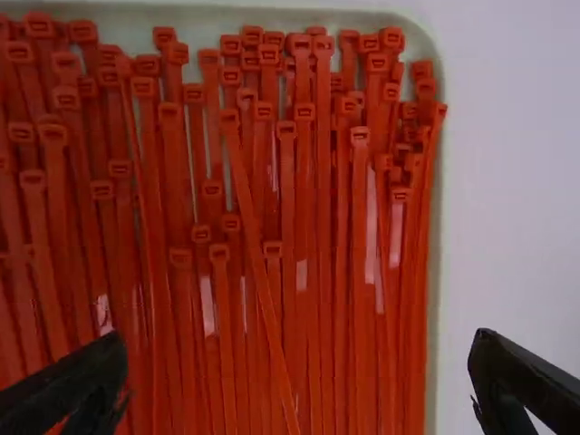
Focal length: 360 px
depth reading for the point at (166,62) (cm) = 15.0
point-to-point distance the point at (166,62)–the point at (389,84) (cm) = 10.1
estimated depth of the point at (389,84) (cm) = 16.7
more distant of the point at (153,404) / the point at (496,210) = point at (496,210)
depth to the point at (264,225) (cm) = 17.0
